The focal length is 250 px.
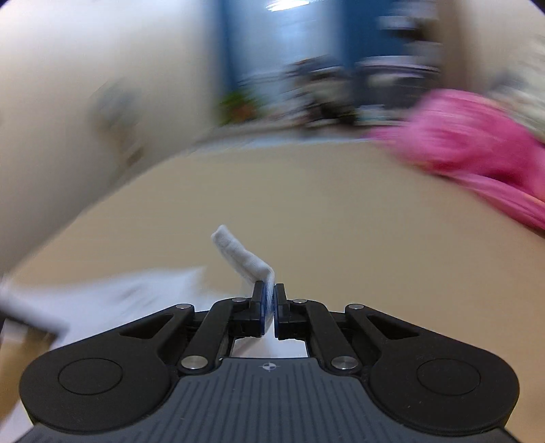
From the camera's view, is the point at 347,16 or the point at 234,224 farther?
the point at 347,16

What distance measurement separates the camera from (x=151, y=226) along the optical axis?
2.259ft

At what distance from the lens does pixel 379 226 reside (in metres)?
0.574

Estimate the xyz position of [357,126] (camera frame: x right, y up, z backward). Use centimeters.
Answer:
(66.4, 79.1, -180.2)

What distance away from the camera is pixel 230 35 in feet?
6.720

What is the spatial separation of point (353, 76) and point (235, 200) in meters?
2.057

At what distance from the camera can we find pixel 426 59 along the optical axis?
1558mm

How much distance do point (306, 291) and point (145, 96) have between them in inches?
84.45

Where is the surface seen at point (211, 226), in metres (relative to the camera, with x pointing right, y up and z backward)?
(-0.159, 0.002, -0.650)

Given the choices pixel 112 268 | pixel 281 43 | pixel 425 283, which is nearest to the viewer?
pixel 425 283

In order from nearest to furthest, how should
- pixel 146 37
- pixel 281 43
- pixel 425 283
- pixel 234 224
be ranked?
pixel 425 283
pixel 234 224
pixel 146 37
pixel 281 43

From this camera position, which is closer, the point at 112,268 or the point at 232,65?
the point at 112,268

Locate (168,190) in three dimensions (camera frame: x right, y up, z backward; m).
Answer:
(-0.424, 0.152, -0.971)

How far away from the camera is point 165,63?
5.560 ft

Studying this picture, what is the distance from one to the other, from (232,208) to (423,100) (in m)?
1.878

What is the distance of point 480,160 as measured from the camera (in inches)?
24.19

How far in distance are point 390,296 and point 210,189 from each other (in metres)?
0.732

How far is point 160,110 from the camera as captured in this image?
6.177 feet

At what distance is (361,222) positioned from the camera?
1.969ft

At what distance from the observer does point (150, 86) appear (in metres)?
1.780

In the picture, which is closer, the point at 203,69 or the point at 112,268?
the point at 112,268

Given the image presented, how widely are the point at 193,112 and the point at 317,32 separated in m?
1.510

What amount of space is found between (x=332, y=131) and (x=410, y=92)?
0.763 m
